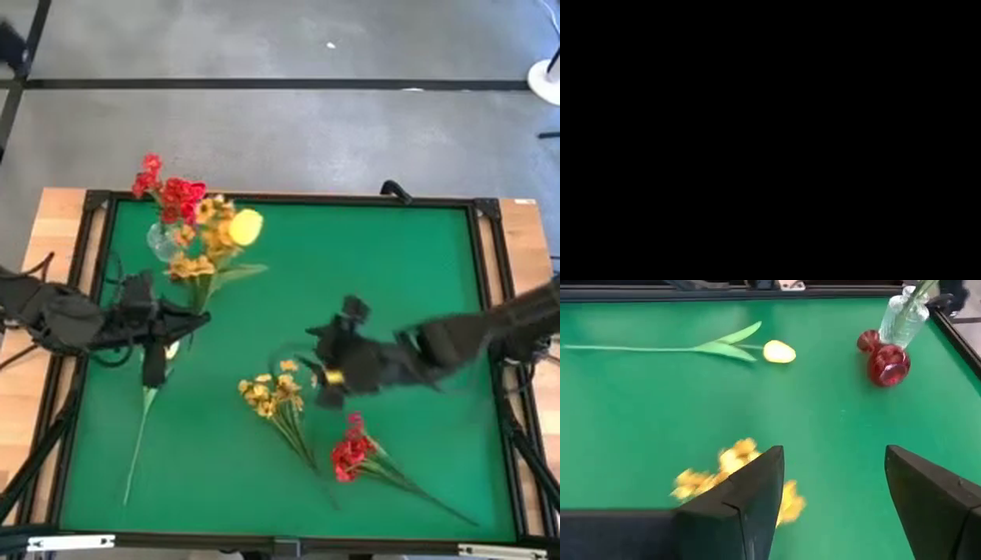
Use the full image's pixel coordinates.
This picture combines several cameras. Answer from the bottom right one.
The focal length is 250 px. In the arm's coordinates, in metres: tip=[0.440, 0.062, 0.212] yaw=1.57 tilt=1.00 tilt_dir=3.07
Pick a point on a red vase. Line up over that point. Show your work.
Red vase: pixel (887, 364)
Going straight down, the gripper lands at: (793, 547)
Gap right in the picture: about 0.137 m
Gap up in the picture: about 0.256 m
Picture right, in the arm's axes = (cos(yaw), sin(yaw)) = (cos(1.57), sin(1.57)) = (0.001, 1.000)
Picture up, in the arm's axes = (-sin(yaw), cos(yaw)) = (-1.000, 0.001)
Move = gap right * picture right + gap up * picture up = 0.137 * (0.001, 1.000) + 0.256 * (-1.000, 0.001) = (-0.256, 0.137) m
Goal = tip + move = (0.440, 0.062) + (-0.256, 0.137) = (0.184, 0.199) m
Distance to move = sqrt((-0.256)^2 + 0.137^2) = 0.290 m
Lined up already (within 0.02 m)? 0.290 >= 0.02, so no
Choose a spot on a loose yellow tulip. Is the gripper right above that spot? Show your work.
Loose yellow tulip: pixel (778, 351)
Going straight down, the gripper lands at: (793, 547)
Gap right in the picture: about -0.036 m
Gap up in the picture: about 0.282 m
Picture right, in the arm's axes = (cos(yaw), sin(yaw)) = (cos(1.57), sin(1.57)) = (0.001, 1.000)
Picture up, in the arm's axes = (-sin(yaw), cos(yaw)) = (-1.000, 0.001)
Move = gap right * picture right + gap up * picture up = -0.036 * (0.001, 1.000) + 0.282 * (-1.000, 0.001) = (-0.282, -0.036) m
Goal = tip + move = (0.440, 0.062) + (-0.282, -0.036) = (0.158, 0.026) m
Distance to move = sqrt((-0.282)^2 + (-0.036)^2) = 0.284 m
Lined up (within 0.02 m)? 0.284 >= 0.02, so no
